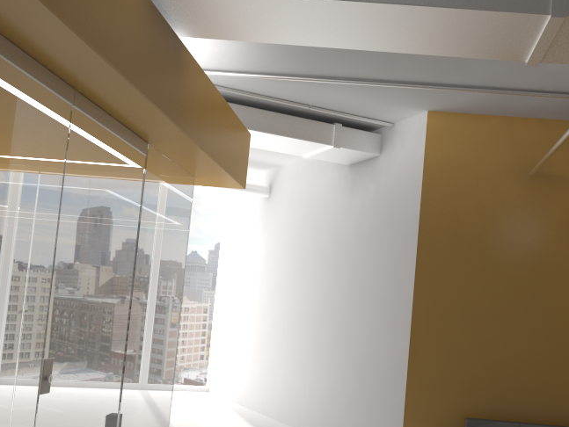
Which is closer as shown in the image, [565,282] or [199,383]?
[565,282]

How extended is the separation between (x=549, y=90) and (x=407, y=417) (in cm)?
419

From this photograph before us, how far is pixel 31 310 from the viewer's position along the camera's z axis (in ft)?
17.7

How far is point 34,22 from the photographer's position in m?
4.54

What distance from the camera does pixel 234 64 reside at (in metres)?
8.85

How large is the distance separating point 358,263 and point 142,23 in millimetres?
6041

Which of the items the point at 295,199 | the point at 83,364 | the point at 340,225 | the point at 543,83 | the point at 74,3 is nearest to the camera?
the point at 74,3

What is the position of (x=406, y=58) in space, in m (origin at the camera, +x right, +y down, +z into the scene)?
(1.26, -1.59, 8.02)

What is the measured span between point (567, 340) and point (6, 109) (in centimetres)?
701

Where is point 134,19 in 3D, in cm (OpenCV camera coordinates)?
(-103, -133, 557)

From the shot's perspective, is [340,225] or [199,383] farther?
[199,383]

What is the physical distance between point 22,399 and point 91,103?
2.27 m

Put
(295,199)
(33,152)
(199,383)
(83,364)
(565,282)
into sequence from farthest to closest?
(199,383) > (295,199) > (565,282) > (83,364) > (33,152)

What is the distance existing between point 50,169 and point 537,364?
6309 mm

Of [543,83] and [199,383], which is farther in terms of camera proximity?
[199,383]

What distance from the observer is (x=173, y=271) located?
866 cm

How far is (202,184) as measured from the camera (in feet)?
31.9

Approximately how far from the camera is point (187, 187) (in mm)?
8992

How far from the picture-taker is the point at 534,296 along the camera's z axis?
9326 mm

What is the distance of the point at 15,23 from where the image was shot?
459cm

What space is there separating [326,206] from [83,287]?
6.48 meters

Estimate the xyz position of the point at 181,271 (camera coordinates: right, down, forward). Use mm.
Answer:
(-1165, 670, 8970)

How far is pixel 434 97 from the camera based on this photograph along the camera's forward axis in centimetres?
923
